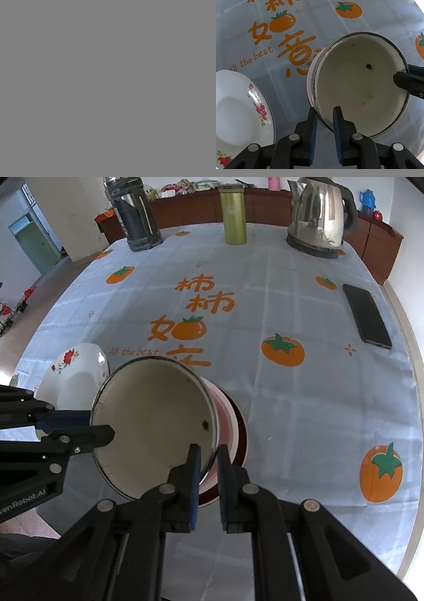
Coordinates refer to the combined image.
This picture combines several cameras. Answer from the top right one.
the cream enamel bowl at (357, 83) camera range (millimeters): 165
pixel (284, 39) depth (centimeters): 24.1
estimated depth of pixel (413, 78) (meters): 0.107
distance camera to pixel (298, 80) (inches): 9.0
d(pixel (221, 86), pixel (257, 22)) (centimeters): 15.3
